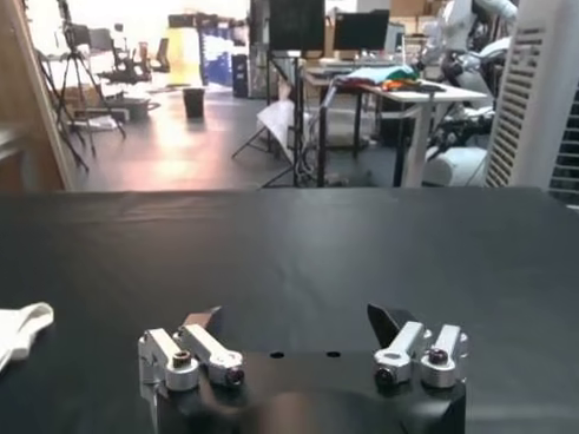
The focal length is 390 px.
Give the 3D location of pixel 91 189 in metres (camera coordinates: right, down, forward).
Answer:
(-1.482, -0.206, 2.848)

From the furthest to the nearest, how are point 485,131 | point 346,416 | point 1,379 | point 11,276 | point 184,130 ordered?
point 184,130 → point 485,131 → point 11,276 → point 1,379 → point 346,416

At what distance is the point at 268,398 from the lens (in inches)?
5.48

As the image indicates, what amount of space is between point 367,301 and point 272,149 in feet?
10.913

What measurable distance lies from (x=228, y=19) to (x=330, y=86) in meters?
4.844

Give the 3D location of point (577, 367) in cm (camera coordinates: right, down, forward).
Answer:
(22.8, 11.9, 31.0)

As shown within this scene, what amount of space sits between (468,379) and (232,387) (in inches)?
9.07

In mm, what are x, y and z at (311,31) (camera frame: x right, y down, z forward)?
(115, -973, 2049)

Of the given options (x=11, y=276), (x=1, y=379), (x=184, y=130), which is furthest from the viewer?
(x=184, y=130)

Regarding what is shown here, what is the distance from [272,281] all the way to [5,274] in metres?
0.301

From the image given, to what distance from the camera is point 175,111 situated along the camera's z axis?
217.40 inches

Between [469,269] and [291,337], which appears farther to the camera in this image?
[469,269]

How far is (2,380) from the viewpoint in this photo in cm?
29.3

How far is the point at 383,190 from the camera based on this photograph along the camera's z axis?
63.9cm

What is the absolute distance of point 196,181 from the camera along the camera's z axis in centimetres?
300.2

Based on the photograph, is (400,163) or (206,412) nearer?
(206,412)

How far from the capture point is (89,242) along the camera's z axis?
1.593ft

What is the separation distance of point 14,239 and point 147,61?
19.945 ft

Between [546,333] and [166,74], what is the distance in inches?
255.40

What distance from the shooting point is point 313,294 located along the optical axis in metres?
0.394

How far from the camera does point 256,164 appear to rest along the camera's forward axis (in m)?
3.359

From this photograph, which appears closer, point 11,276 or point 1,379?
point 1,379

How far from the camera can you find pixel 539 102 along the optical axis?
1.028 meters
